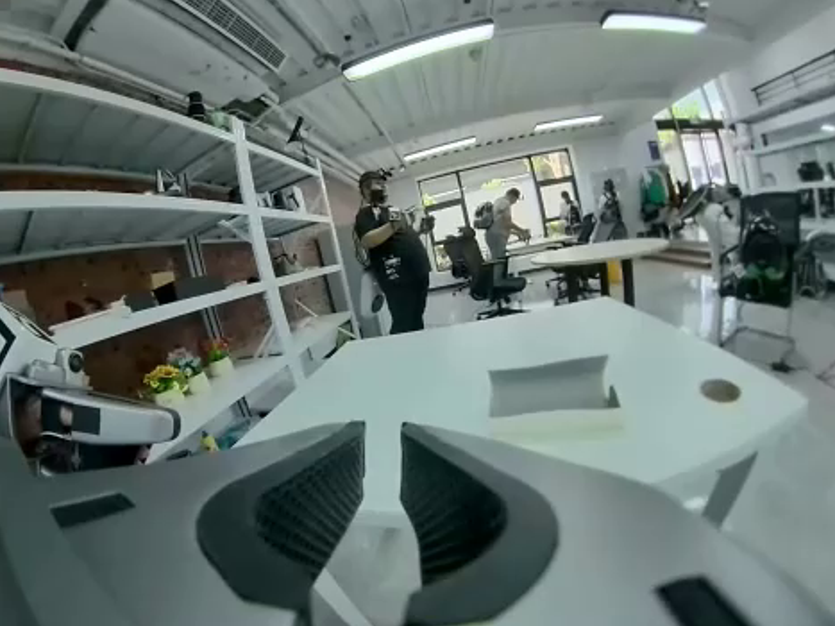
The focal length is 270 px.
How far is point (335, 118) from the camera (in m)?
3.125
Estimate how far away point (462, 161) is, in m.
5.176
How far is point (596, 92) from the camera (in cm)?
280.4
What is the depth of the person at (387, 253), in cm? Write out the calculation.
Physical span ≈ 39.9 cm
Endpoints: (369, 260), (419, 241)
Span in pixels = sqrt((419 - 369)^2 + (260 - 241)^2) = 53 px
Depth = focal length * physical span / span in pixels = 270 * 39.9 / 53 = 203.3 cm
